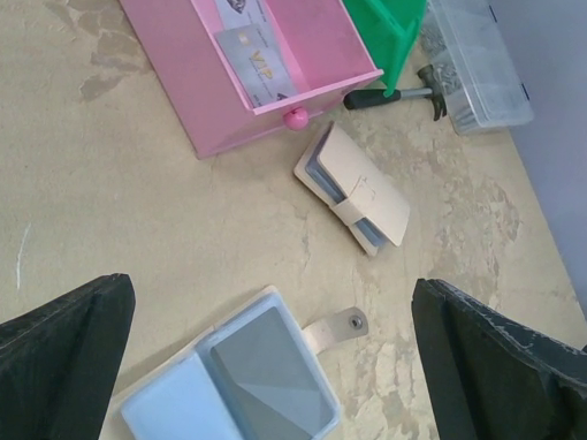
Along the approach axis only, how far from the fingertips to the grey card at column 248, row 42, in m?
0.301
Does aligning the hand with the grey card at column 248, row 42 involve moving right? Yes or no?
No.
